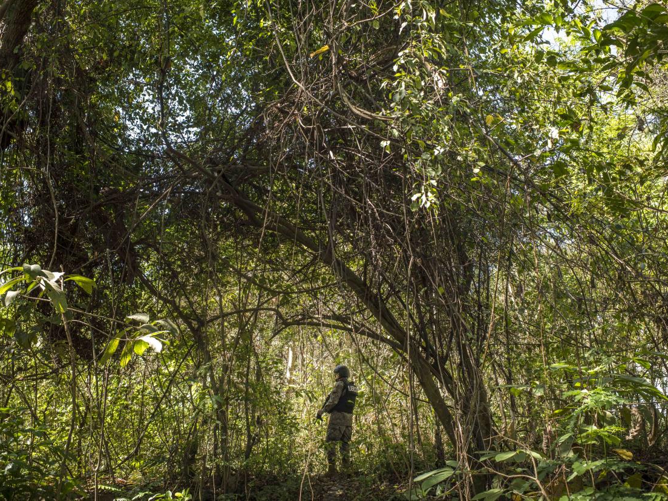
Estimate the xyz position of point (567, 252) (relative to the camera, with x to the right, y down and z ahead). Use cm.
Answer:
(144, 1, 370)

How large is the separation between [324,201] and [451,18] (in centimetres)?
169

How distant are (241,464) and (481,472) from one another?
296cm

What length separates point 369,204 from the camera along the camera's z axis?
11.5 feet

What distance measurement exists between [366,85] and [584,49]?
1250mm

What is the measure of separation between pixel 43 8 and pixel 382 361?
447cm

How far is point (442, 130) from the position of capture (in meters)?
2.70

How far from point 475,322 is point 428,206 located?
1.50 metres

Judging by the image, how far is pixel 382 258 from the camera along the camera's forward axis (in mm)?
3907

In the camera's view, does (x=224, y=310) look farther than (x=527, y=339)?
Yes

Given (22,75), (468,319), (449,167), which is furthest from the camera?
(22,75)

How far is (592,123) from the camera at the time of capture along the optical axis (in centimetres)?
355

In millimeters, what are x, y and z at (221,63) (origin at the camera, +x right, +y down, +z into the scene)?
(-902, -1504, 4800)

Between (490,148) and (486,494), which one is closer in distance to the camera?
(486,494)

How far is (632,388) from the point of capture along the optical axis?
8.62 feet

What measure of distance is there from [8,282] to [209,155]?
2.77 meters

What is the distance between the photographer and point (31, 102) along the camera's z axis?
14.7ft

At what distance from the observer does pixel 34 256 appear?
4.71m

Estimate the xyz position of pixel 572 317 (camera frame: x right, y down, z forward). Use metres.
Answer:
(1.66, 0.47, 4.18)

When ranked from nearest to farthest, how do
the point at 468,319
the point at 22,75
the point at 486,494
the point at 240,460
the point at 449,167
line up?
1. the point at 486,494
2. the point at 449,167
3. the point at 468,319
4. the point at 22,75
5. the point at 240,460

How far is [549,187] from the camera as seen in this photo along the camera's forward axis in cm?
334

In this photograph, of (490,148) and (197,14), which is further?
(197,14)

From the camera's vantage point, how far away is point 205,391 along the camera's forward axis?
415cm
